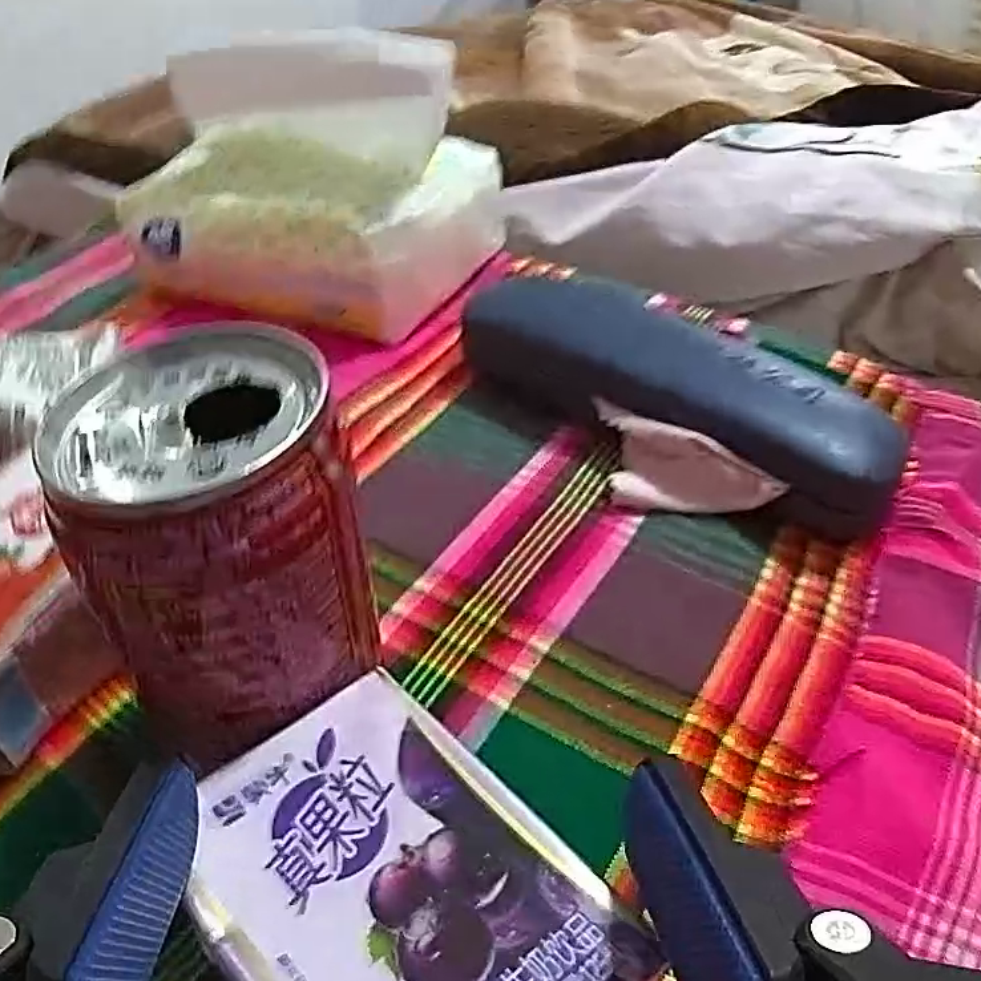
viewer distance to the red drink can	0.107 meters
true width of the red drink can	0.043 meters
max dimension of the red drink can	0.069 meters
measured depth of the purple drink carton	0.104 meters
